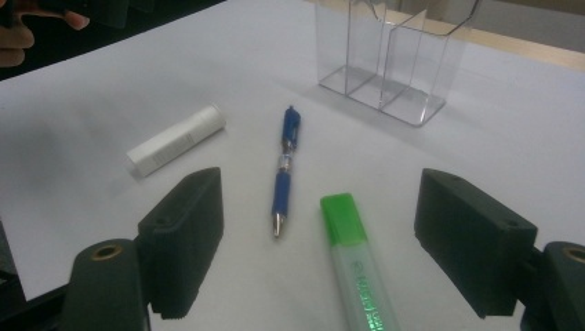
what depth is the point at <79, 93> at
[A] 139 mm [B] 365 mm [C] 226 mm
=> B
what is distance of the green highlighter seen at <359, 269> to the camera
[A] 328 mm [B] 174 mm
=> B
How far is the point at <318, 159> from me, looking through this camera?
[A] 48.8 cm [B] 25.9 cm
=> B
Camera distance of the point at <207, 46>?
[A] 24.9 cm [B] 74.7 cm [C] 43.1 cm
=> C
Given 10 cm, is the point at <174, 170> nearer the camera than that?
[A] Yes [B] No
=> B
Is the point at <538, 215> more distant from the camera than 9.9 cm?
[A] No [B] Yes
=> B
